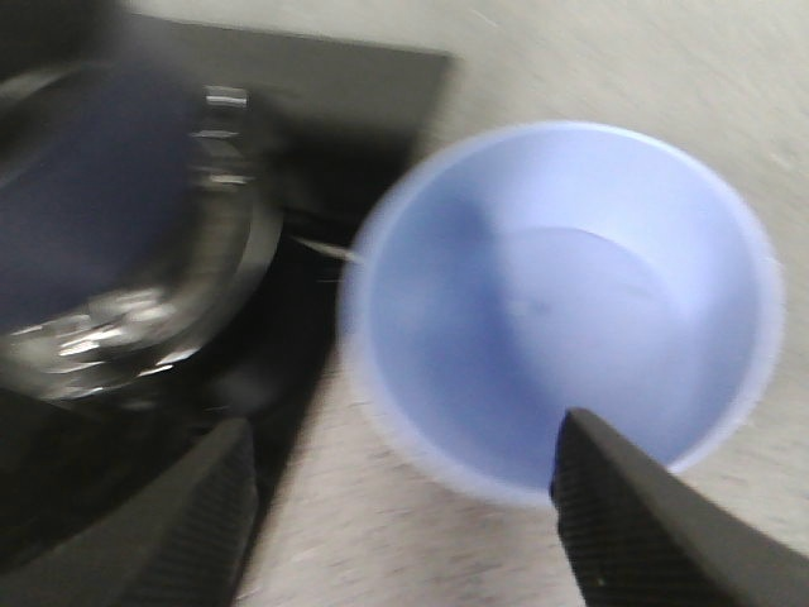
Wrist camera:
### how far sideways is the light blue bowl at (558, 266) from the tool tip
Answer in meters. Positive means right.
0.066

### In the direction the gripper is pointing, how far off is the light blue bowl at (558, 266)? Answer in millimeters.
156

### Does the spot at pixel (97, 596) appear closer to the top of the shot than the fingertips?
no

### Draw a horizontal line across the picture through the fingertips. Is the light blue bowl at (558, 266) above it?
yes

